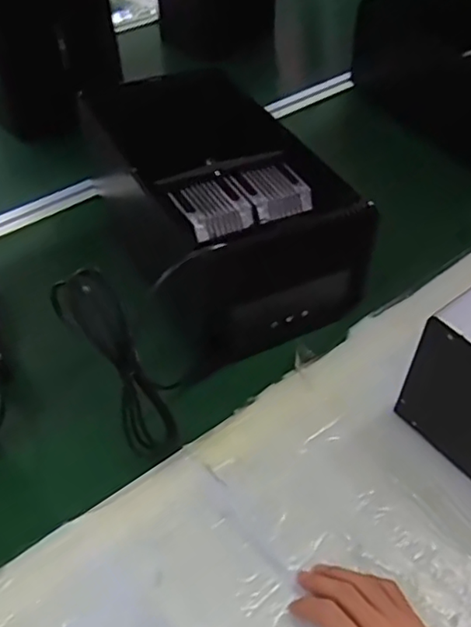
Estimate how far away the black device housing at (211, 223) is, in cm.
68.7
